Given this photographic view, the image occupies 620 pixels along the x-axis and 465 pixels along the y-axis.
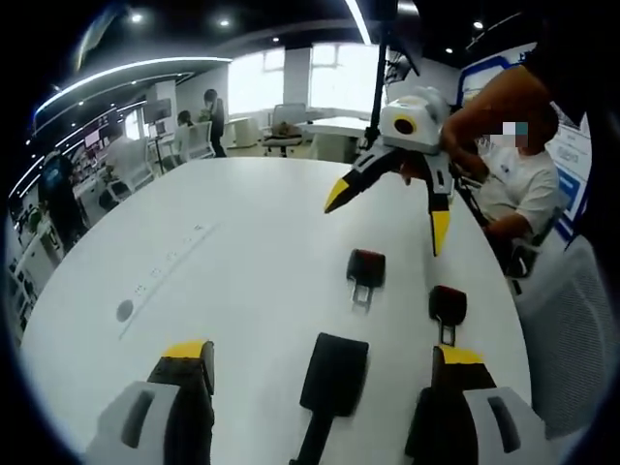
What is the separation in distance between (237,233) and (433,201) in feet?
1.017

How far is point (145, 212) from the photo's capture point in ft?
1.383

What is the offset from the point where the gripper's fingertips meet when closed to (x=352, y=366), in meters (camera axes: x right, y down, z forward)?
(0.025, 0.041, 0.042)

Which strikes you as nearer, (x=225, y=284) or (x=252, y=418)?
(x=252, y=418)

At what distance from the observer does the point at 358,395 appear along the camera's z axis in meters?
0.158

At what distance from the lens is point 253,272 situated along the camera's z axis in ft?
0.909

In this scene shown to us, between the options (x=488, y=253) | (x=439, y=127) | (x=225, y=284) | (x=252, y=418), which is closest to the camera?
(x=252, y=418)

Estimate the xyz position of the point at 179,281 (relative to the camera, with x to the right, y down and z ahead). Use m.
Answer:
(-0.206, 0.045, 0.253)

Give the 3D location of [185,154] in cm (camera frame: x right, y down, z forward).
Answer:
(-197.1, -142.7, 233.2)

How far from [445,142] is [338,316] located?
25.3 centimetres

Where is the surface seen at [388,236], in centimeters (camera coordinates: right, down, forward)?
(12.5, -2.6, 35.4)

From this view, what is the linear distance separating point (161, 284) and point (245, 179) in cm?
41.4

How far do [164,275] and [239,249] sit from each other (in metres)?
0.137

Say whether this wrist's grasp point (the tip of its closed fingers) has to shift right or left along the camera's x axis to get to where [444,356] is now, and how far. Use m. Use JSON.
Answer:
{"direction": "right", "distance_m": 0.059}

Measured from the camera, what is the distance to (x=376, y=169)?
0.254 meters

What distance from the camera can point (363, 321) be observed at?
0.225 m

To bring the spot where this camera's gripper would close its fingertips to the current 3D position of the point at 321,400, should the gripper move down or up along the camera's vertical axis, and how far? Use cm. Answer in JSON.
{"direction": "down", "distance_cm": 6.4}

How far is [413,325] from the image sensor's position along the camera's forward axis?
21.9 cm

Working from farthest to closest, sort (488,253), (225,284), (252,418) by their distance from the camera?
(488,253), (225,284), (252,418)

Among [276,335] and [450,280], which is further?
[450,280]

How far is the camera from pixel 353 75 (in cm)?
311.2

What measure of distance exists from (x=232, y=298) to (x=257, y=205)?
9.82 inches

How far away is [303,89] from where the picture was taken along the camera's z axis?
3.557 m

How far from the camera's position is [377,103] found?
0.868 metres

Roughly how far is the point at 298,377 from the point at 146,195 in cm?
76.0

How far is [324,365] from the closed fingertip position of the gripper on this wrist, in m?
0.057
